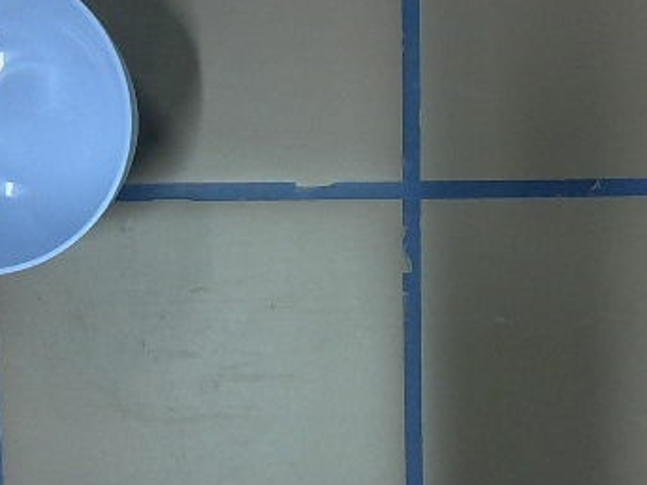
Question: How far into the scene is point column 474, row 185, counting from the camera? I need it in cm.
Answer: Approximately 47.7 cm.

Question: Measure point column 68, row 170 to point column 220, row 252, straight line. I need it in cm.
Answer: It's about 9.2 cm.

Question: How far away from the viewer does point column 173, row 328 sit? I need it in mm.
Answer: Roughly 502 mm from the viewpoint.

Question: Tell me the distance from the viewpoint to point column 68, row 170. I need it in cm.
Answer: Estimated at 48.4 cm.

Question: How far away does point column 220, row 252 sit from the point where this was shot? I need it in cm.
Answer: The camera is 49.4 cm from point column 220, row 252.

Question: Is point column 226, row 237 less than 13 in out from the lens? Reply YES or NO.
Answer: NO

